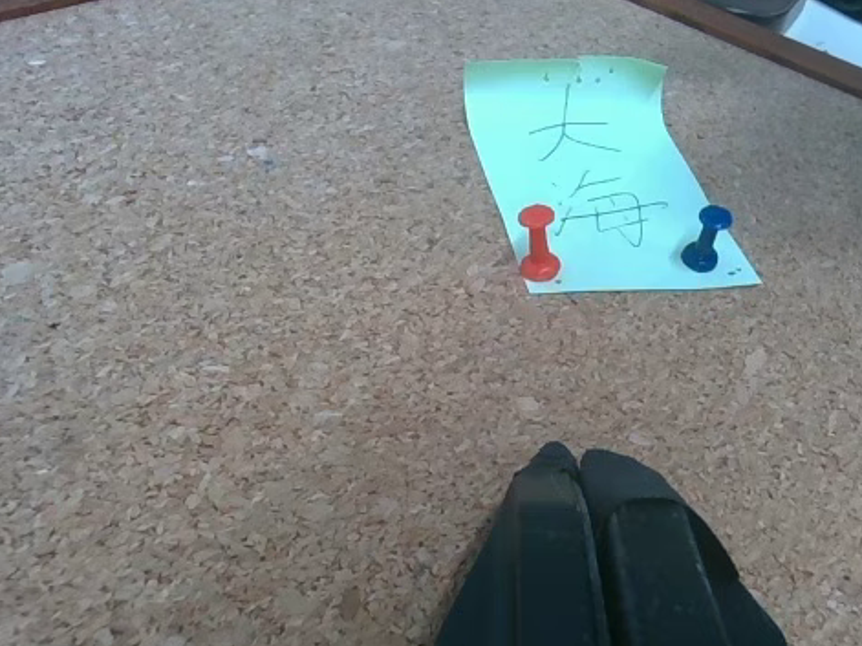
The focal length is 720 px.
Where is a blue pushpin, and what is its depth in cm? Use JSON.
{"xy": [705, 240], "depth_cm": 14.5}
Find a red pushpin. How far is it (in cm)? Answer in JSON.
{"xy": [538, 244], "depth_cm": 13.4}
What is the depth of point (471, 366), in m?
0.12
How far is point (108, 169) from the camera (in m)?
0.14
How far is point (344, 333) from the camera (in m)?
0.12
